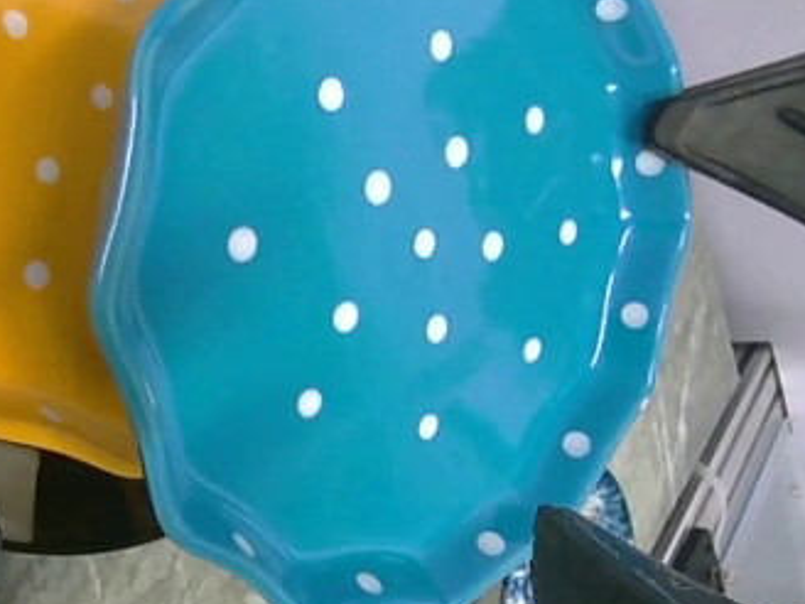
[request] Right or left: which way to slide the gripper toward the plate at <391, 249>?
A: left
B: right
[reply] B: right
[request] Looking at this photo, what's the depth of the plate at <391, 249>?
A: 24.7 cm
B: 45.6 cm
C: 84.3 cm
D: 155.7 cm
[reply] A: 24.7 cm
